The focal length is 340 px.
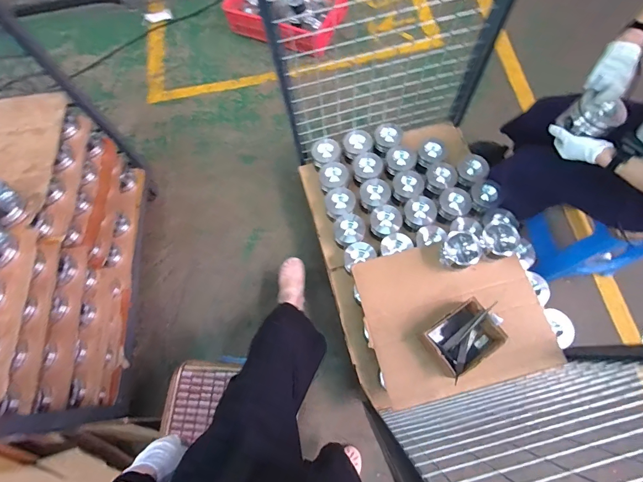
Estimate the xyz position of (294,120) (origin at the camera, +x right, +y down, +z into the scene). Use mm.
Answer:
(-96, -425, 1201)

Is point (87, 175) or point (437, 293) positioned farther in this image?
point (87, 175)

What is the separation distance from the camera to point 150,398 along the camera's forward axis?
1347mm

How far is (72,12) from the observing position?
2041 millimetres

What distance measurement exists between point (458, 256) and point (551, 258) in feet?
1.512

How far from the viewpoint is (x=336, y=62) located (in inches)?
40.34

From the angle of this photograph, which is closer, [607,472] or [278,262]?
[607,472]

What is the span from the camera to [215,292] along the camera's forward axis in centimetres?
150.7

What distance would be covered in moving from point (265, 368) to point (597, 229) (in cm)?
109.8

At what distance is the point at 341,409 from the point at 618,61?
52.33 inches

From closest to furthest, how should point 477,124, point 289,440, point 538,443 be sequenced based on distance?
1. point 538,443
2. point 289,440
3. point 477,124

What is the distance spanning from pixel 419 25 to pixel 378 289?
79.8 cm

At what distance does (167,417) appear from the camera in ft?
2.914

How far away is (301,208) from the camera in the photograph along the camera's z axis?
5.047 feet

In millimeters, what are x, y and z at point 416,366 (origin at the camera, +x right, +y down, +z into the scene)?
(288, 380, 1032)

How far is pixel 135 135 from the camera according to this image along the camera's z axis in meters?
1.788

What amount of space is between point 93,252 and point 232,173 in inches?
28.82

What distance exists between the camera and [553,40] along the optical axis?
1.841 meters

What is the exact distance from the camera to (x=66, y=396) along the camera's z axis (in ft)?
3.241

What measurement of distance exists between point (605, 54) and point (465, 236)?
0.558 m

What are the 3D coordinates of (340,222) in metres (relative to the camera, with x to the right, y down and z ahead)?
(0.068, -0.068, 1.249)

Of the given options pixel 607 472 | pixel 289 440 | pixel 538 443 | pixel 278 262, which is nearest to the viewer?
pixel 607 472
